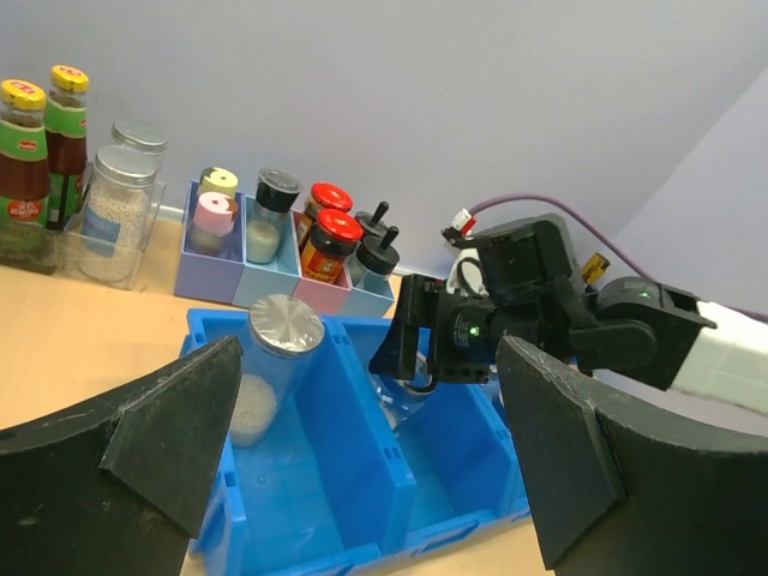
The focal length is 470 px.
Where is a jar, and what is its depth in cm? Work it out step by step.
Location: (337, 233)
Opposite edges: (312, 277), (346, 214)
Size in pixels = √((346 - 312)² + (277 - 214)²) = 72 px
True size ≈ 9.8 cm
Depth = focal length · true size / size in pixels = 470 · 9.8 / 72 = 64.0 cm
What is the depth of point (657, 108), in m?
0.81
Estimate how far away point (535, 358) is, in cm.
12.1
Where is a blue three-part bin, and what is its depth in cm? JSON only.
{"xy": [337, 495], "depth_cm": 45.8}
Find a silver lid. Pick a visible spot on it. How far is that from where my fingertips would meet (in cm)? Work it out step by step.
Where the fingertips would meet: at (368, 346), depth ≈ 14.9 cm
Silver lid: at (283, 323), depth ≈ 40.5 cm
Ahead = object depth - fingertip depth = 40.5 - 14.9 = 25.6 cm
Right of the fingertips ≈ -8.3 cm
Down from the fingertips ≈ 0.8 cm
Straight-line distance = √(ahead² + right² + down²) = √(25.6² + (-8.3)² + 0.8²) = 26.9 cm
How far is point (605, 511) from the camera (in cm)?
8.0
